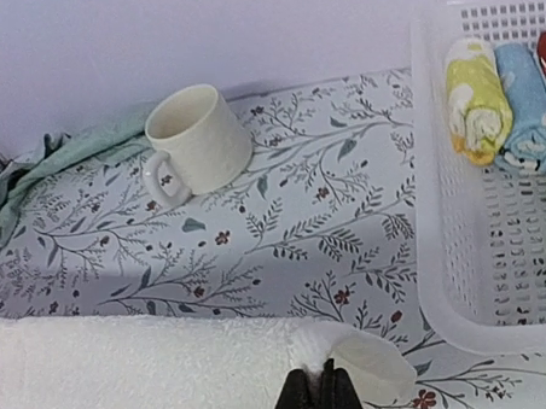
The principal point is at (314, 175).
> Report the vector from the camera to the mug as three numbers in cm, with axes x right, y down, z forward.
-11.5, -3.8, 39.5
